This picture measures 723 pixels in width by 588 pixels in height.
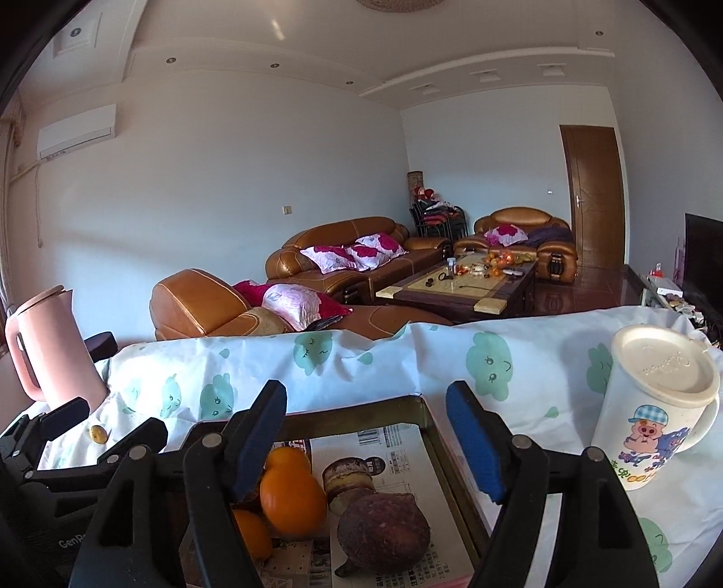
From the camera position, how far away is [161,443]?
4.32 inches

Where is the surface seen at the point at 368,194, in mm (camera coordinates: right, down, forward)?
(58, -1606, 3590)

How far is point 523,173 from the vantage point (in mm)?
3160

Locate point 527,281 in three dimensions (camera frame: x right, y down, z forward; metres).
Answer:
(1.118, -0.209, 1.667)

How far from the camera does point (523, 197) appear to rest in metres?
3.30

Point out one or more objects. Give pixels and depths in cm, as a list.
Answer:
- tray [354, 412]: 20.8 cm

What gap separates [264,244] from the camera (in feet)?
8.46

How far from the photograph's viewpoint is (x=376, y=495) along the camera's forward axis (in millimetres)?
126

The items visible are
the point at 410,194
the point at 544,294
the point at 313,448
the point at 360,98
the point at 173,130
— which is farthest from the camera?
the point at 410,194

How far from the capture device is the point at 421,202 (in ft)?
12.68

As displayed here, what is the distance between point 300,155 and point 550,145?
3403 mm

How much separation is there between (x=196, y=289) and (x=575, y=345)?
1366 millimetres

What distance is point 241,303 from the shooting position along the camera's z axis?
117.0cm

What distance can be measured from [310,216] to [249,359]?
2.94 m

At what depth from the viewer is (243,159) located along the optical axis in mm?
2250

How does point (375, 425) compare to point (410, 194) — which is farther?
point (410, 194)

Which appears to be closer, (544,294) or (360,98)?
(544,294)

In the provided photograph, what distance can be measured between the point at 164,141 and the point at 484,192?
4.11 metres
